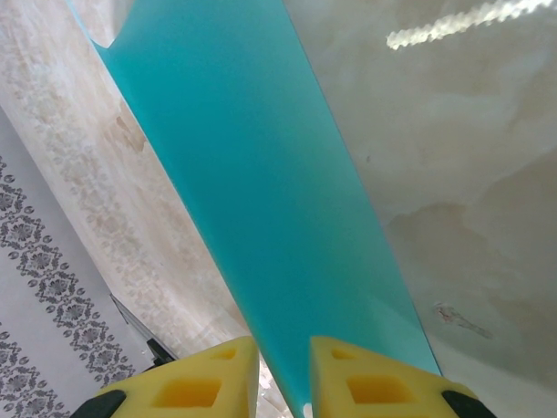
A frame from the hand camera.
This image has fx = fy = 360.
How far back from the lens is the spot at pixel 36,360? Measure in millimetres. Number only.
641

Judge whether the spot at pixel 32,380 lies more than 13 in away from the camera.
yep

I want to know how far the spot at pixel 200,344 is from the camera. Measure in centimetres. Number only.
31.0

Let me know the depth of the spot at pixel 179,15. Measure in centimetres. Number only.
10.2

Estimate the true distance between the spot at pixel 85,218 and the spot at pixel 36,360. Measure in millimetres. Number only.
375

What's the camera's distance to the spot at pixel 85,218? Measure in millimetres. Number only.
453

